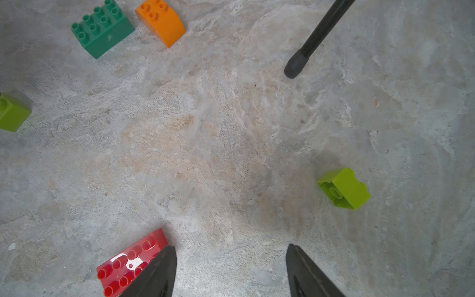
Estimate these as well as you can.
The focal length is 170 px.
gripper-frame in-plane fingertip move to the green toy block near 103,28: 16 cm to the left and 13 cm up
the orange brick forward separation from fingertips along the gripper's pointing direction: 19 cm
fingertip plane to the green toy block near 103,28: 19 cm
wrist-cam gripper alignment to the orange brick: 9 cm to the left and 14 cm up
